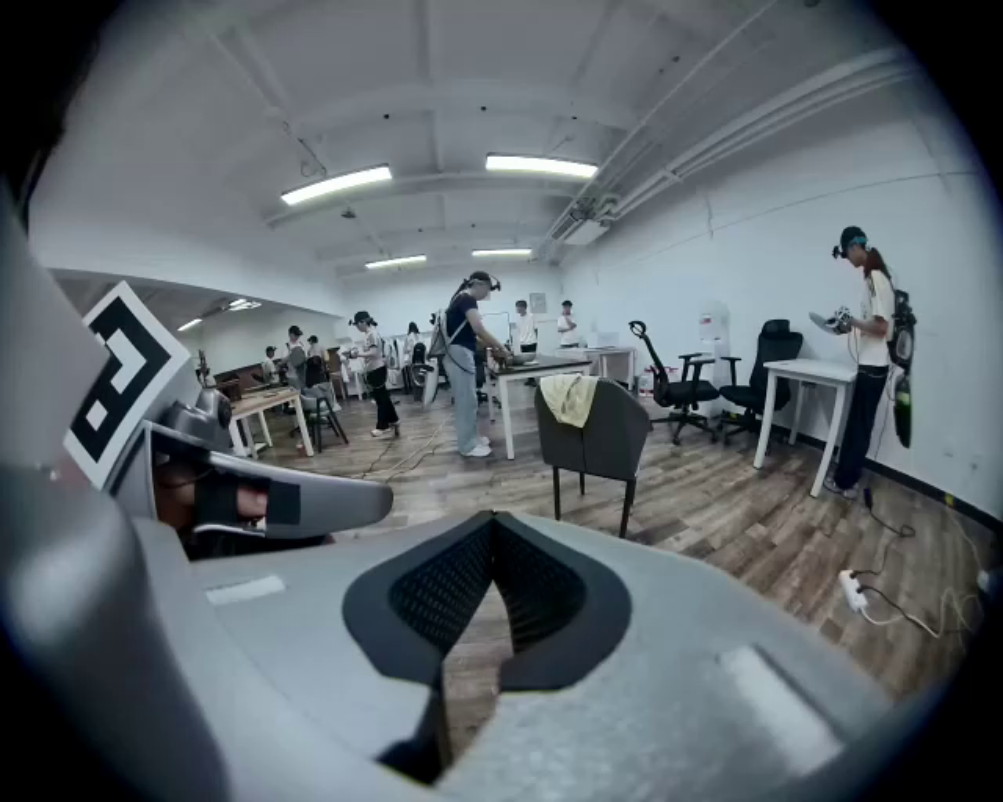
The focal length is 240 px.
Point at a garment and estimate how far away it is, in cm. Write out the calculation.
Pixel: (571, 397)
Edges: (539, 389), (591, 403)
Size in the image = √((591 - 539)² + (403 - 389)²) = 54 px
Physical size ≈ 17.3 cm
Distance = focal length · physical size / size in the image = 240 · 17.3 / 54 = 76.9 cm
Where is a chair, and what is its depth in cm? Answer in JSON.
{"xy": [593, 429], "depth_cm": 76.6}
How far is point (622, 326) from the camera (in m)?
3.685
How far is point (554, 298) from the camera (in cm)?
577.3
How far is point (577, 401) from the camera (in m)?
0.726
